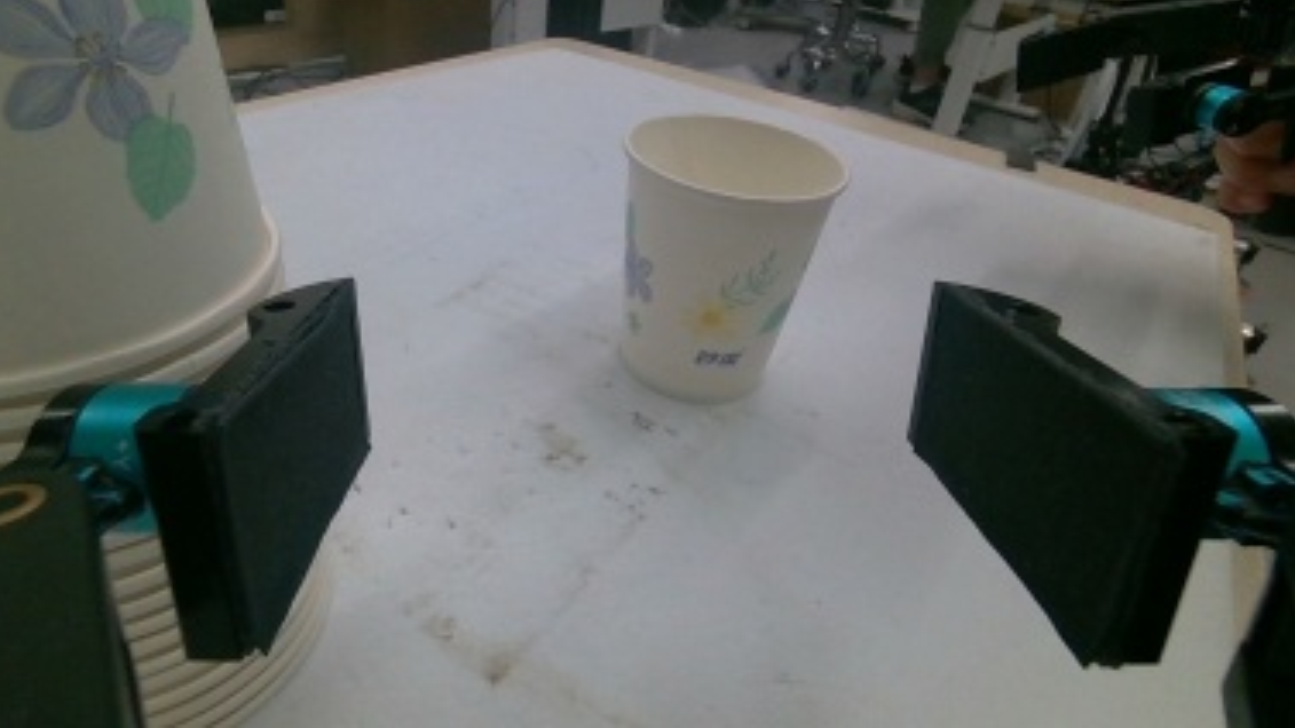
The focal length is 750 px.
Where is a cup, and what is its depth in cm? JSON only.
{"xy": [733, 166], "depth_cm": 26.5}
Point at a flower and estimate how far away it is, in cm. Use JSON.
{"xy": [84, 46], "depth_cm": 8.8}
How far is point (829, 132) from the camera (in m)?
0.539
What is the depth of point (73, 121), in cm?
9.0
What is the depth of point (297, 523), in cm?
8.3
